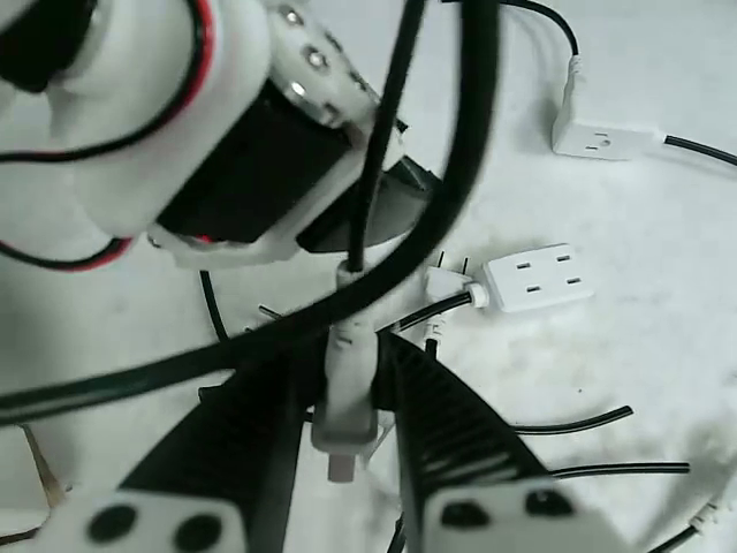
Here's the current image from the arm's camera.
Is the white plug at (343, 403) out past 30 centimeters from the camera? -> No.
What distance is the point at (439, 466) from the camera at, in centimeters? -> 8.7 centimeters or so.
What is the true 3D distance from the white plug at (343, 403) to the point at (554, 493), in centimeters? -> Close to 5.4 centimeters.
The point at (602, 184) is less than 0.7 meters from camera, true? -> Yes.
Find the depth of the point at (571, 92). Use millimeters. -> I'd say 286 millimeters.
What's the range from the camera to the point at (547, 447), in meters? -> Estimated at 0.229 meters.
